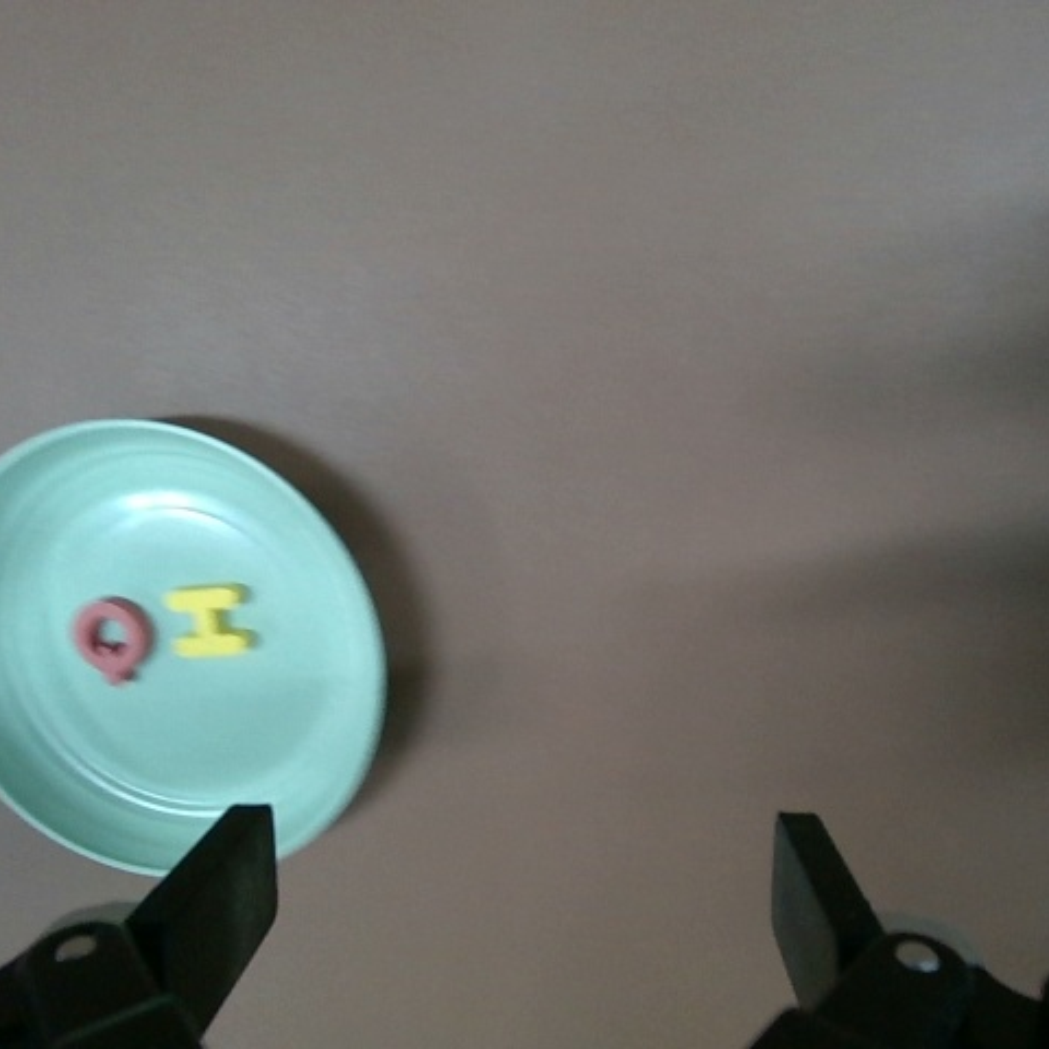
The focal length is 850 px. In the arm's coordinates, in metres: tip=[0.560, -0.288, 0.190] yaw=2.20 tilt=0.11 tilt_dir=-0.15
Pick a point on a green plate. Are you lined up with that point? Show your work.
Green plate: at (250, 700)
Spot straight below the gripper: (589, 605)
Gap right in the picture: about -0.149 m
Gap up in the picture: about -0.042 m
Picture right, in the arm's axes = (cos(yaw), sin(yaw)) = (cos(2.20), sin(2.20)) = (-0.589, 0.808)
Picture up, in the arm's axes = (-sin(yaw), cos(yaw)) = (-0.808, -0.589)
Move = gap right * picture right + gap up * picture up = -0.149 * (-0.589, 0.808) + (-0.042) * (-0.808, -0.589) = (0.122, -0.096) m
Target = tip + move = (0.560, -0.288) + (0.122, -0.096) = (0.682, -0.384) m
Distance to move = sqrt(0.122^2 + (-0.096)^2) = 0.155 m
Lined up (within 0.02 m)? 0.155 >= 0.02, so no
